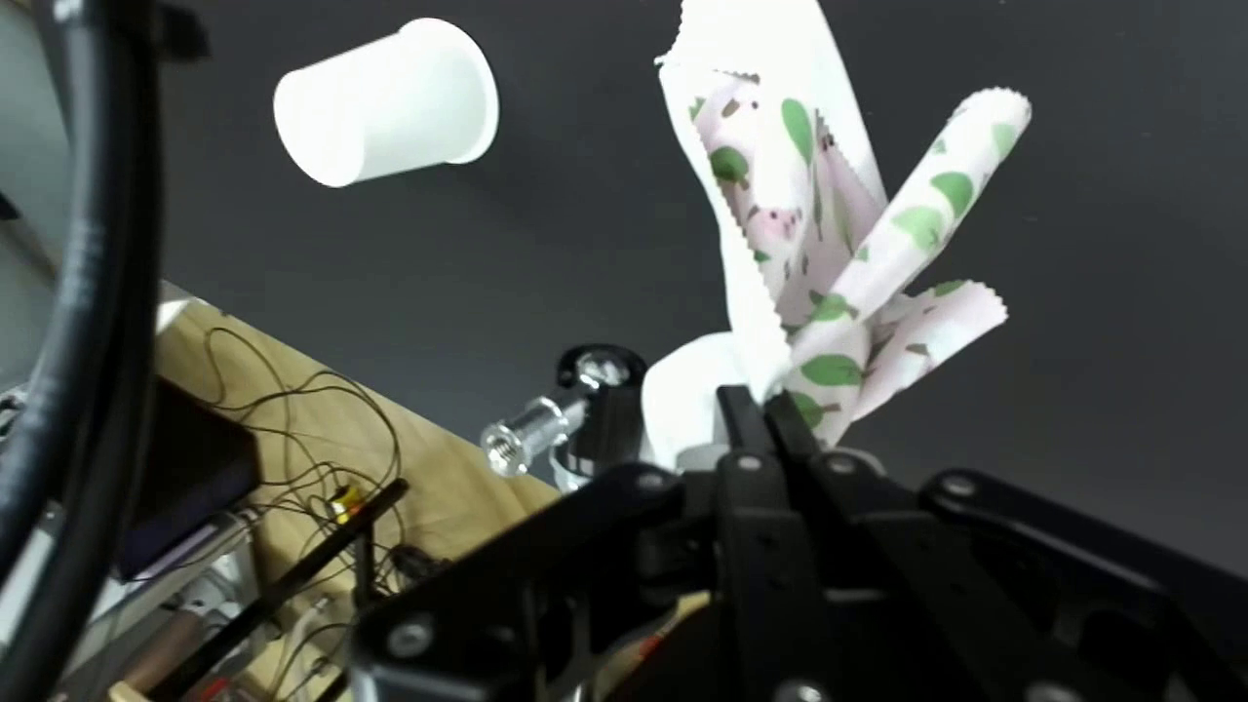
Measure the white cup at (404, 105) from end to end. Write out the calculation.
Actual size ≈ 13.2 cm
Edge pixels: (290, 154), (490, 70)
Size in the image = √((490 − 290)² + (154 − 70)²) = 217 px
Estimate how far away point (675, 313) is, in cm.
47.7
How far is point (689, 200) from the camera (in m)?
0.43
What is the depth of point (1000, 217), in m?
0.36
